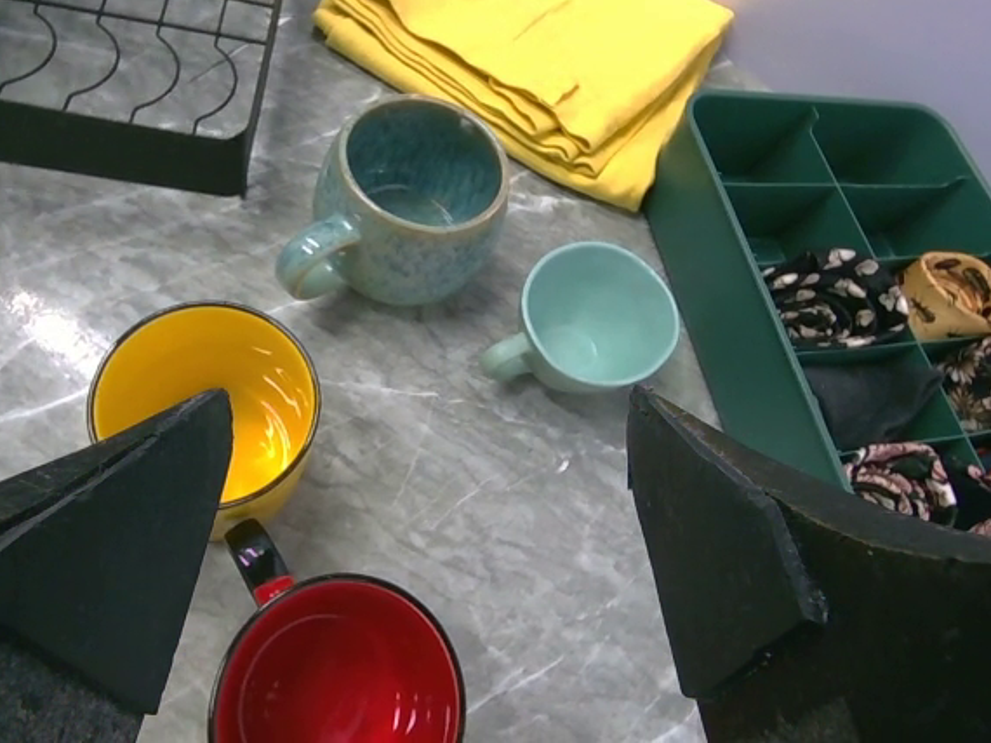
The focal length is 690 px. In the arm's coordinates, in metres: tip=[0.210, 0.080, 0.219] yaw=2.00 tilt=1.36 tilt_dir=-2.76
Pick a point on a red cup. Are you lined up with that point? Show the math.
Red cup: pixel (341, 660)
Going straight down, the gripper lands at: (340, 558)
Offset right in the picture ≈ 0.003 m
Offset up in the picture ≈ -0.046 m
Picture right, in the arm's axes = (cos(yaw), sin(yaw)) = (cos(2.00), sin(2.00)) = (-0.416, 0.909)
Picture up, in the arm's axes = (-sin(yaw), cos(yaw)) = (-0.909, -0.416)
Move = offset right × picture right + offset up × picture up = 0.003 × (-0.416, 0.909) + (-0.046) × (-0.909, -0.416) = (0.041, 0.022) m
New position = tip + move = (0.210, 0.080) + (0.041, 0.022) = (0.251, 0.102) m
Length of the move = √(0.041² + 0.022²) = 0.047 m
Lined up (within 0.02 m)? 0.047 ≥ 0.02, so no
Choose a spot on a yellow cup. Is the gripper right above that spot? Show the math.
Yellow cup: pixel (195, 347)
Going straight down, the gripper lands at: (340, 558)
Offset right in the picture ≈ -0.076 m
Offset up in the picture ≈ 0.077 m
Picture right, in the arm's axes = (cos(yaw), sin(yaw)) = (cos(2.00), sin(2.00)) = (-0.416, 0.909)
Picture up, in the arm's axes = (-sin(yaw), cos(yaw)) = (-0.909, -0.416)
Move = offset right × picture right + offset up × picture up = -0.076 × (-0.416, 0.909) + 0.077 × (-0.909, -0.416) = (-0.038, -0.101) m
New position = tip + move = (0.210, 0.080) + (-0.038, -0.101) = (0.172, -0.021) m
Length of the move = √((-0.038)² + (-0.101)²) = 0.108 m
Lined up (within 0.02 m)? 0.108 ≥ 0.02, so no
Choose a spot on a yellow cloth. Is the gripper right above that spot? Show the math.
Yellow cloth: pixel (503, 13)
Going straight down, the gripper lands at: (340, 558)
Offset right in the picture ≈ 0.085 m
Offset up in the picture ≈ 0.386 m
Picture right, in the arm's axes = (cos(yaw), sin(yaw)) = (cos(2.00), sin(2.00)) = (-0.416, 0.909)
Picture up, in the arm's axes = (-sin(yaw), cos(yaw)) = (-0.909, -0.416)
Move = offset right × picture right + offset up × picture up = 0.085 × (-0.416, 0.909) + 0.386 × (-0.909, -0.416) = (-0.386, -0.083) m
New position = tip + move = (0.210, 0.080) + (-0.386, -0.083) = (-0.176, -0.003) m
Length of the move = √((-0.386)² + (-0.083)²) = 0.395 m
Lined up (within 0.02 m)? 0.395 ≥ 0.02, so no
